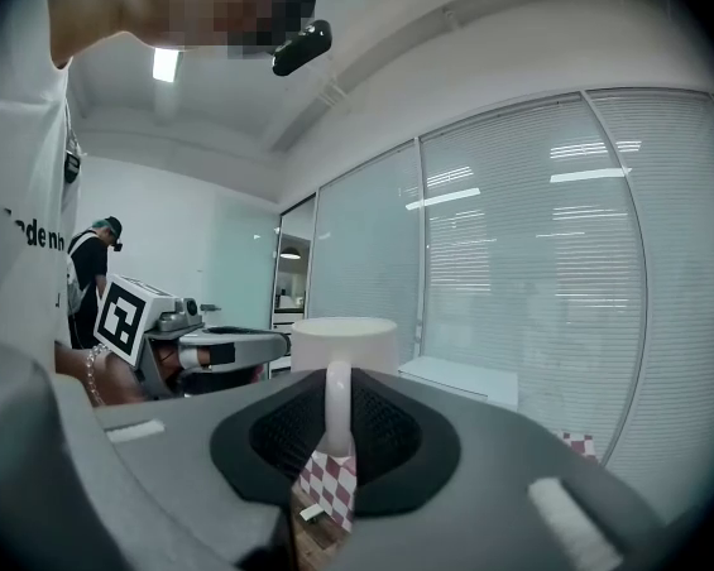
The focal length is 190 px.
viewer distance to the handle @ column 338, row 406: 0.10 m
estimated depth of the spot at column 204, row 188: 2.00 m
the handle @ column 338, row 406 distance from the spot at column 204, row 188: 3.16 m
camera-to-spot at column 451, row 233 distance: 1.05 m
